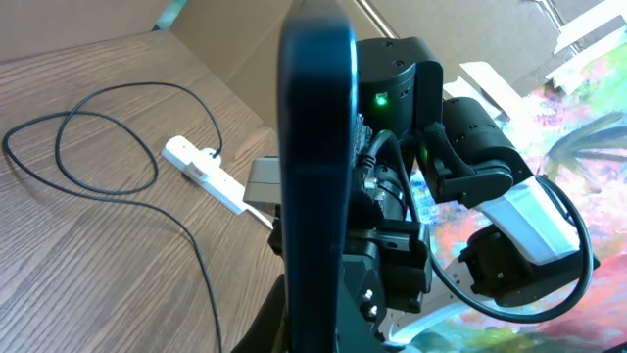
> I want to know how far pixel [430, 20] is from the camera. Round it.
0.81 m.
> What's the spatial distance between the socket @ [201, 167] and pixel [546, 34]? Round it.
0.88 m.
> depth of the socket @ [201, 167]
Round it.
0.62 m.
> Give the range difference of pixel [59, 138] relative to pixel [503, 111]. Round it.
-0.40 m.
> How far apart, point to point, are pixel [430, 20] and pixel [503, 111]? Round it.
0.33 m.
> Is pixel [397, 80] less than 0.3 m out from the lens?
Yes.
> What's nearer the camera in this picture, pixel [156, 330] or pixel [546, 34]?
Pixel [156, 330].
